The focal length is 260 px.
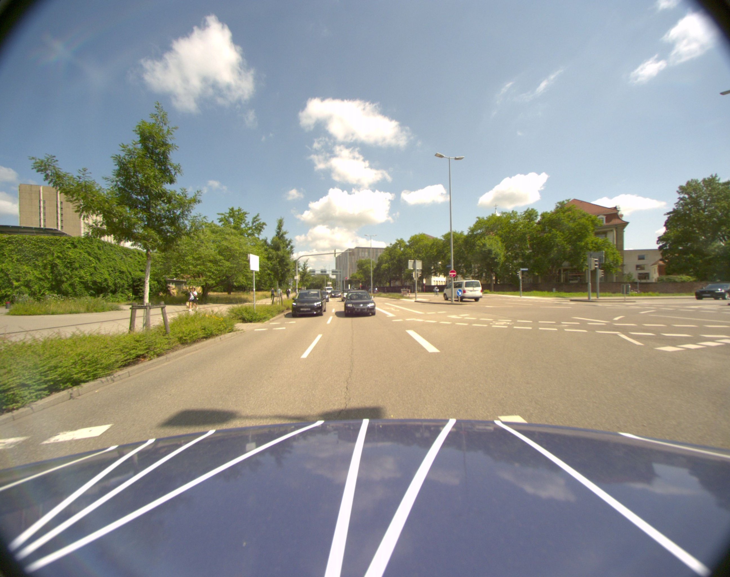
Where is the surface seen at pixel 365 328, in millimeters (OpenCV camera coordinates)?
(-21, 1532, 10569)

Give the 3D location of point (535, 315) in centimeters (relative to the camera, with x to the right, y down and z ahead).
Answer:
(891, 124, 1349)

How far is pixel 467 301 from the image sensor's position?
2233 centimetres

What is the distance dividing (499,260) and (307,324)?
134 ft

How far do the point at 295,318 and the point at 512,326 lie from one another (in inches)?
438

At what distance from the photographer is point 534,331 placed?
8.90m

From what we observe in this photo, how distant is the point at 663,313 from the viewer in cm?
1234

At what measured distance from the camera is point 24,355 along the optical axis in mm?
4022

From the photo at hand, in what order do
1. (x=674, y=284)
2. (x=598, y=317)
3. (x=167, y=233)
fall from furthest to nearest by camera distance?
(x=674, y=284), (x=598, y=317), (x=167, y=233)

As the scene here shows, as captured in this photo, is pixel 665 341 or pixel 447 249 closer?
pixel 665 341

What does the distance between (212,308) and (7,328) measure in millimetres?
10698

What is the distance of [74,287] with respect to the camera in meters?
21.3

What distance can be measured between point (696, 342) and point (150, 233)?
14.4 meters

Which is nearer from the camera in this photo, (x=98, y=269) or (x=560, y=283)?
(x=98, y=269)

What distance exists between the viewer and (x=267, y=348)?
24.8ft

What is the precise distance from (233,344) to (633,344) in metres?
11.4

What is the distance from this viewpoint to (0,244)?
2049 centimetres

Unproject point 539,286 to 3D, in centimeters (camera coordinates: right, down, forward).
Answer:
(3783, -110, 5593)

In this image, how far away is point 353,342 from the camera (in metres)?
7.90

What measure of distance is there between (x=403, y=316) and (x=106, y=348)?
12.3 m

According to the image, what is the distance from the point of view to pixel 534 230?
53390 mm

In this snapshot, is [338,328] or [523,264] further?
[523,264]

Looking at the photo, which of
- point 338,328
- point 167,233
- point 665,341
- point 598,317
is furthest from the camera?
point 598,317
